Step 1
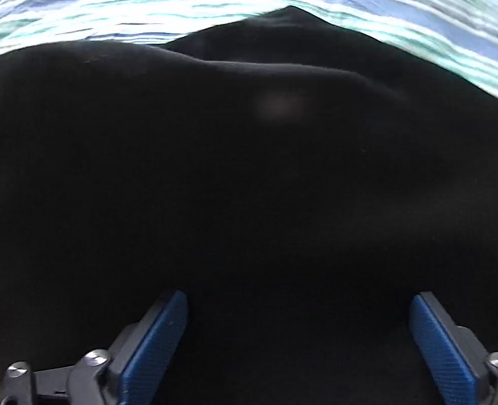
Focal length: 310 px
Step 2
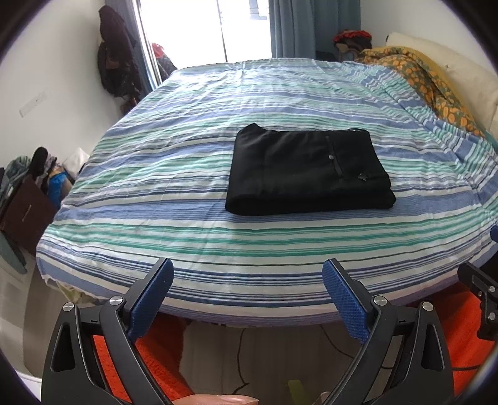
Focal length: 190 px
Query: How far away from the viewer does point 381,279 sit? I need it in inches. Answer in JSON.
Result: {"estimate_in": 9.2}
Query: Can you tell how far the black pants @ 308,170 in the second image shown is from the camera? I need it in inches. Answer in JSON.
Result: {"estimate_in": 13.9}
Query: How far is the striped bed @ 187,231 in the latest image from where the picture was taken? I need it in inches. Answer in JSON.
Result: {"estimate_in": 12.7}
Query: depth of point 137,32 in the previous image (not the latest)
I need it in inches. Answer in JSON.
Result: {"estimate_in": 8.5}
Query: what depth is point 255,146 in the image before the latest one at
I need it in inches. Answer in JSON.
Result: {"estimate_in": 5.0}
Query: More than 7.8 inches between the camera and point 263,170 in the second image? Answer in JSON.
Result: {"estimate": true}
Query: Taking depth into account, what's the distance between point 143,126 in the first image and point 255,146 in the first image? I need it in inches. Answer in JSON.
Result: {"estimate_in": 1.9}
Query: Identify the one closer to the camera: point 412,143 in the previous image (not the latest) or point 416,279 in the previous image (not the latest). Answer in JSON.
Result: {"estimate": "point 416,279 in the previous image (not the latest)"}
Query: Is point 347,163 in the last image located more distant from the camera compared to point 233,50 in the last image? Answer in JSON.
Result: {"estimate": false}
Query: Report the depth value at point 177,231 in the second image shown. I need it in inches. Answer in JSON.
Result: {"estimate_in": 12.7}
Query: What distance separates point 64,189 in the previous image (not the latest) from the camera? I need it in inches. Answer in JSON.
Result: {"estimate_in": 4.5}
